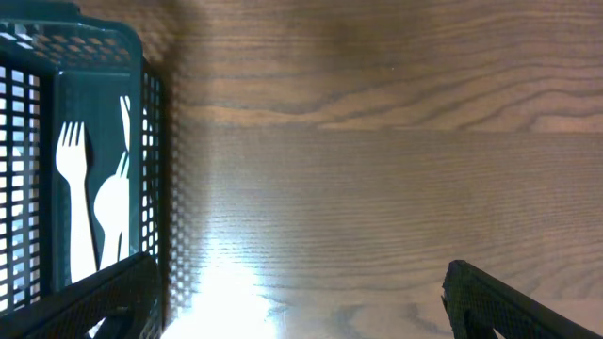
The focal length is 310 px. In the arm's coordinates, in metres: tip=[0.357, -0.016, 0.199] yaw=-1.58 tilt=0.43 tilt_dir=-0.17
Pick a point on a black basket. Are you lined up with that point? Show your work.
Black basket: pixel (73, 65)
Where the gripper would land: (283, 202)
Offset right in the image ≈ -0.189 m
Offset up in the image ≈ 0.125 m
Image right, in the arm's axes = (cos(yaw), sin(yaw)) = (cos(-1.58), sin(-1.58)) = (-0.009, -1.000)
Image up, in the arm's axes = (-sin(yaw), cos(yaw)) = (1.000, -0.009)
Move = offset right * image right + offset up * image up = -0.189 * (-0.009, -1.000) + 0.125 * (1.000, -0.009) = (0.127, 0.188) m
New position = tip + move = (0.357, -0.016) + (0.127, 0.188) = (0.484, 0.172) m
Distance to move = sqrt(0.127^2 + 0.188^2) = 0.227 m
Lined up (within 0.02 m)? 0.227 >= 0.02, so no
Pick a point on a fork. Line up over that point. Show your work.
Fork: pixel (72, 166)
Where the gripper would land: (283, 202)
Offset right in the image ≈ -0.197 m
Offset up in the image ≈ 0.034 m
Image right, in the arm's axes = (cos(yaw), sin(yaw)) = (cos(-1.58), sin(-1.58)) = (-0.009, -1.000)
Image up, in the arm's axes = (-sin(yaw), cos(yaw)) = (1.000, -0.009)
Move = offset right * image right + offset up * image up = -0.197 * (-0.009, -1.000) + 0.034 * (1.000, -0.009) = (0.036, 0.197) m
New position = tip + move = (0.357, -0.016) + (0.036, 0.197) = (0.393, 0.181) m
Distance to move = sqrt(0.036^2 + 0.197^2) = 0.200 m
Lined up to begin with (within 0.02 m)? 0.200 >= 0.02, so no
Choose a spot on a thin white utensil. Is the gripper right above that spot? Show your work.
Thin white utensil: pixel (111, 201)
Where the gripper would land: (283, 202)
Offset right in the image ≈ -0.163 m
Offset up in the image ≈ 0.001 m
Image right, in the arm's axes = (cos(yaw), sin(yaw)) = (cos(-1.58), sin(-1.58)) = (-0.009, -1.000)
Image up, in the arm's axes = (-sin(yaw), cos(yaw)) = (1.000, -0.009)
Move = offset right * image right + offset up * image up = -0.163 * (-0.009, -1.000) + 0.001 * (1.000, -0.009) = (0.002, 0.163) m
New position = tip + move = (0.357, -0.016) + (0.002, 0.163) = (0.359, 0.147) m
Distance to move = sqrt(0.002^2 + 0.163^2) = 0.163 m
Lined up (within 0.02 m)? 0.163 >= 0.02, so no
